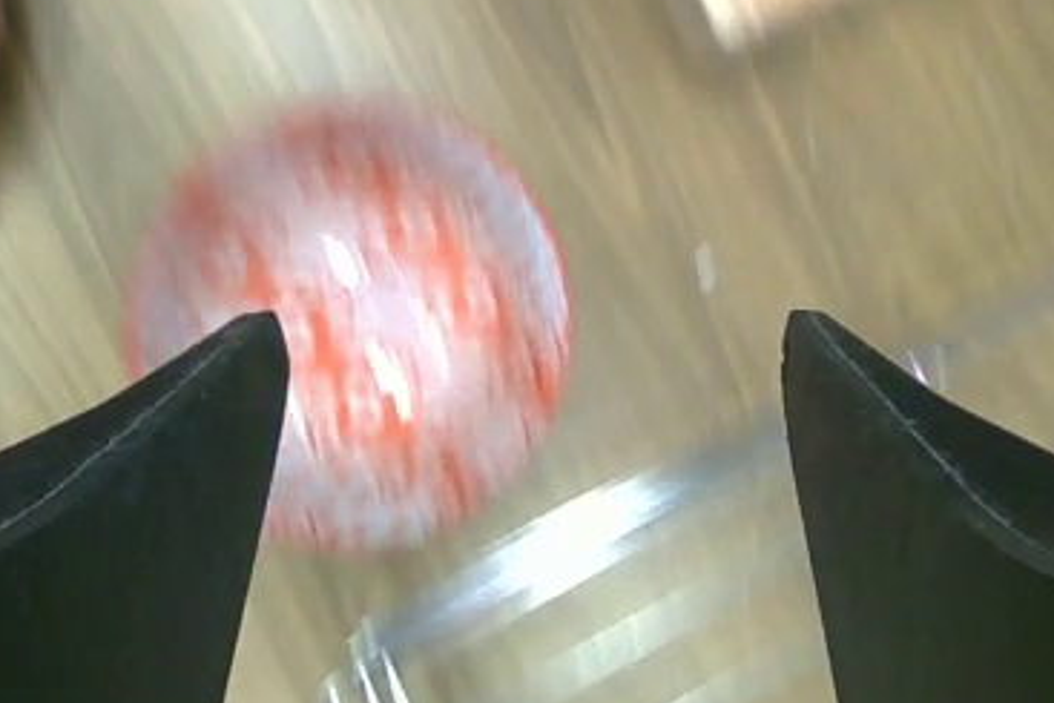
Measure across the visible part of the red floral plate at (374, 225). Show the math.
Real size ≈ 12.2 cm
Edge pixels: (224, 149), (501, 487)
Apparent size = sqrt((501 - 224)^2 + (487 - 149)^2) = 437 px
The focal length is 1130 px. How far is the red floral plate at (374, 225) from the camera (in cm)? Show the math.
Distance from the camera = focal length * real size / apparent size = 1130 * 12.2 / 437 = 31.5 cm
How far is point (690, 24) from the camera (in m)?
0.36
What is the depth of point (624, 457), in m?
0.38
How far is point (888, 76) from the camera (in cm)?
41.3
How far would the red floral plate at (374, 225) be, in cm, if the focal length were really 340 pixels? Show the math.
Distance from the camera = focal length * real size / apparent size = 340 * 12.2 / 437 = 9.5 cm
